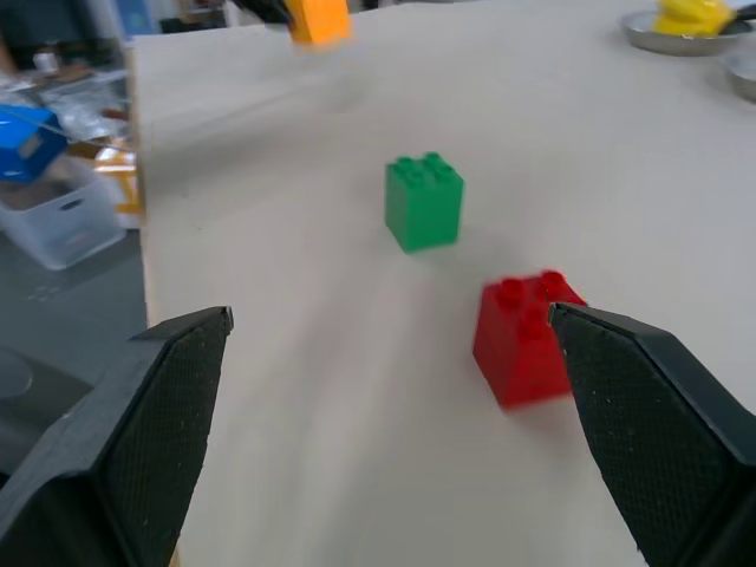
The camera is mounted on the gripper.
- Check this for me: is the green studded brick at (423, 188) wider than 2 cm? Return a boolean.
- True
- Which way, closer to the camera or farther from it, must the green studded brick at (423, 188) be carried to arrive at the small orange studded plastic brick at (515, 349)?
- Closer.
- To reach the small orange studded plastic brick at (515, 349), which vertical direction in the picture must the green studded brick at (423, 188) travel?
- Down.
